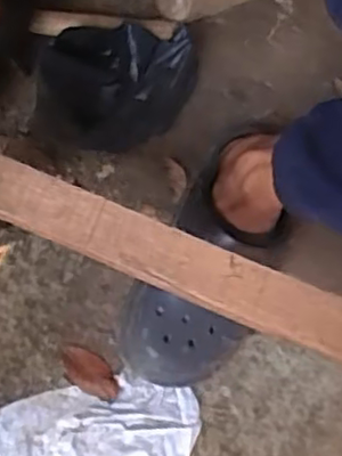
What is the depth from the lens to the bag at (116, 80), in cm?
77.6
